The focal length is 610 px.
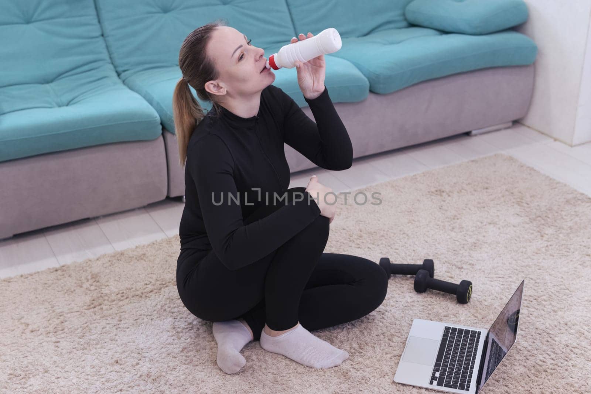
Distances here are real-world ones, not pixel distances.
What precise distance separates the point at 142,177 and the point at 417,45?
1353 mm

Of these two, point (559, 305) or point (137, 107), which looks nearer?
point (559, 305)

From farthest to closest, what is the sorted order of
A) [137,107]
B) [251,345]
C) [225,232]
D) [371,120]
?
[371,120] → [137,107] → [251,345] → [225,232]

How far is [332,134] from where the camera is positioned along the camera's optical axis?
1602 millimetres

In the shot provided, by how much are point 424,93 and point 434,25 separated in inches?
19.3

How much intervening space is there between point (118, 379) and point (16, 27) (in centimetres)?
168

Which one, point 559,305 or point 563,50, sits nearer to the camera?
point 559,305

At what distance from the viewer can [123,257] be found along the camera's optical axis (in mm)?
2088

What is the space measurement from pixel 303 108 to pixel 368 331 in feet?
3.69

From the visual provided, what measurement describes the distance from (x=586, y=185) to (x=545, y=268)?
28.7 inches

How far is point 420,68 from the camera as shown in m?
2.64

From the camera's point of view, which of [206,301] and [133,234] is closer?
[206,301]

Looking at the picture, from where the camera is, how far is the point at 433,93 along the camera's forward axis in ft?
9.09

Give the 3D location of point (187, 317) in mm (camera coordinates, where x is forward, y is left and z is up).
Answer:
(1789, 317, -354)

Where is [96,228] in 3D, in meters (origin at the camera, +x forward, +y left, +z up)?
(2.29, 0.75, -0.12)

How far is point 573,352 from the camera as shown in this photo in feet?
5.17

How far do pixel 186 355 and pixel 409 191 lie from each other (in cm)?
122

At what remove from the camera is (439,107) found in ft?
9.21

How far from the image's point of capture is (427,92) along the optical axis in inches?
108

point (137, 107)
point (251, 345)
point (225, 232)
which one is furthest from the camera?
point (137, 107)

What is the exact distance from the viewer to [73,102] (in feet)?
7.75

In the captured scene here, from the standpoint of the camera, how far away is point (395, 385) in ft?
4.92

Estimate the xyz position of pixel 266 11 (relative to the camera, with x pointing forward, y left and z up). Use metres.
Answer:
(2.91, 0.14, 0.89)
